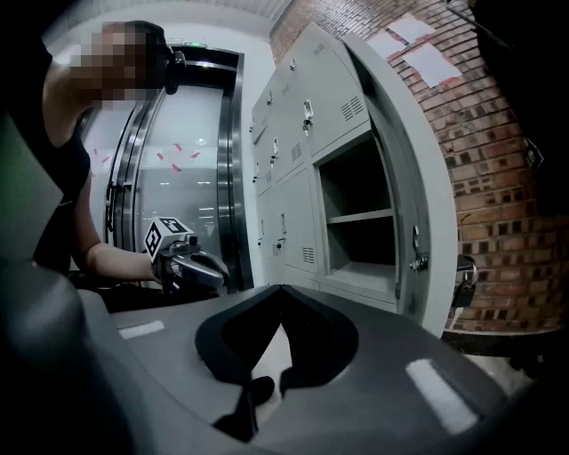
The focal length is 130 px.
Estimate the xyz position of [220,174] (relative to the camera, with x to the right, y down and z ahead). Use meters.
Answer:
(-0.547, -0.427, 1.031)

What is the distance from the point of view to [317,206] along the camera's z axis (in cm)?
49.1

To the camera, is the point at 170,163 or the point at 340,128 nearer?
the point at 340,128

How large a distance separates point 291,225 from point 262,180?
41.3 cm

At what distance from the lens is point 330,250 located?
503 millimetres

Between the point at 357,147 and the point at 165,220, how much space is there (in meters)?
0.57

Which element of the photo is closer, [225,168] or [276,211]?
[276,211]

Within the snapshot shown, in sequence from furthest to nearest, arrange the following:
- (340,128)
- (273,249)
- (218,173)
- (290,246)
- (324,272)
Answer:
(218,173) → (273,249) → (290,246) → (324,272) → (340,128)

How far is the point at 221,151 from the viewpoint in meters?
1.05

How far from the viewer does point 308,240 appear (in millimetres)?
544

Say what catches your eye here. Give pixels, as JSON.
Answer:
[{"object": "brick wall", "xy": [499, 178]}]

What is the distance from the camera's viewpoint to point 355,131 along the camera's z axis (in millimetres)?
331

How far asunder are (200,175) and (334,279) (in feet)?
3.92

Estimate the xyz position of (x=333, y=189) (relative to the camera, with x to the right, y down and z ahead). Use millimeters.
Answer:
(207, -150, 539)

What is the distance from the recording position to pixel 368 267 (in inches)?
18.41

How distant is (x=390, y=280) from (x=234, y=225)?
37.34 inches

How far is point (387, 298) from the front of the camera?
292 millimetres

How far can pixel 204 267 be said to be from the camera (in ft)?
0.70
